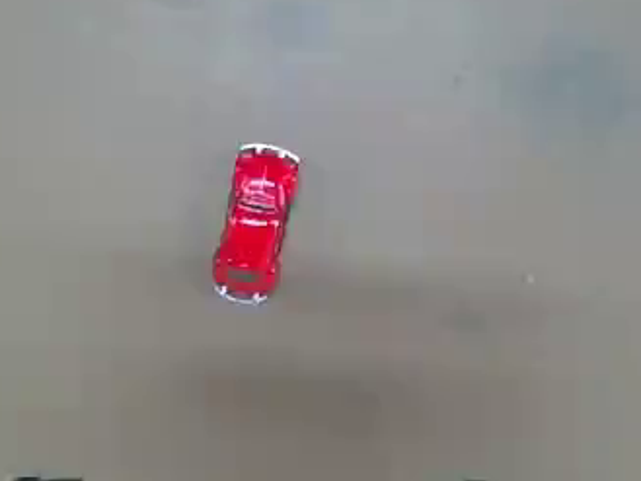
From where this photo was taken, how far away is pixel (334,232) in centimeters?
Answer:
The camera is 55.9 cm from pixel (334,232).
What is the distance between pixel (373,39) and pixel (80,363), measured point to point in centimeters?
Answer:
Somewhere around 32.4 cm.
What is the depth value of pixel (80,363) in centimeters?
Answer:
I'd say 56.8 cm.
Given 40 cm, is pixel (373,39) nearer the camera than that? (yes/no)
Answer:
no
i need the depth for pixel (462,117)
In centimeters, please.
Answer:
Close to 55.0 cm.
From where this photo was taken, how far away is pixel (614,61) in centimeters?
Answer:
Depth: 54.7 cm.
How far away does pixel (65,462) sit from the point where this was shot in centimeters?
Answer:
Depth: 57.7 cm.
How far away does pixel (532,24) sit from the point where this was shot in centimeters?
Answer:
Maybe 54.2 cm.
